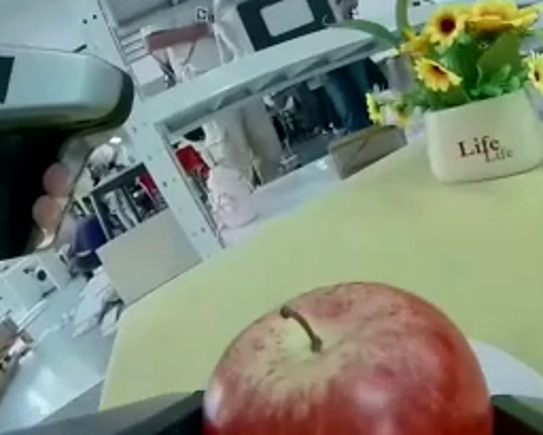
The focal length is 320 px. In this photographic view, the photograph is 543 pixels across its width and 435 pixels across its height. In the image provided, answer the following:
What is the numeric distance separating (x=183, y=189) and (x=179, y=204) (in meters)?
0.033

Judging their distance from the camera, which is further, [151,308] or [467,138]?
[151,308]

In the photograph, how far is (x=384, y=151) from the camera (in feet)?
2.690

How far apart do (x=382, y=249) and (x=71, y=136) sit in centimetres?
22.2

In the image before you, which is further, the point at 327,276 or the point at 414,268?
the point at 327,276

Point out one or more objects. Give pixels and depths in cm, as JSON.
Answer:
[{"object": "small white pot", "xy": [488, 151], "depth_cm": 25.1}]

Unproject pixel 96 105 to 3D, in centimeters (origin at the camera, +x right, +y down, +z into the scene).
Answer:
(-7.3, -4.6, 12.7)

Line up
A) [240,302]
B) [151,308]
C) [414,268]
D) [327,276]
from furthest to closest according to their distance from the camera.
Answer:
[151,308]
[240,302]
[327,276]
[414,268]

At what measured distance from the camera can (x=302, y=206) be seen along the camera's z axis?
46.3 centimetres

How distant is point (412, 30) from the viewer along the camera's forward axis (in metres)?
0.252

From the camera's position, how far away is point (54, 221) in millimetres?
157

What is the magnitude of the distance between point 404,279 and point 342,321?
14.9 cm

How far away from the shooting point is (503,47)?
202mm

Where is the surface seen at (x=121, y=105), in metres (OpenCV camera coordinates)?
(-0.066, -0.048, 0.136)

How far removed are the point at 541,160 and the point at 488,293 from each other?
0.659 feet

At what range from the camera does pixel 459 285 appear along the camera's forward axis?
0.166 metres

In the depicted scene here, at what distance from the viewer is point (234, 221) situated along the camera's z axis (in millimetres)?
906

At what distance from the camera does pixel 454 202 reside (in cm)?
25.7
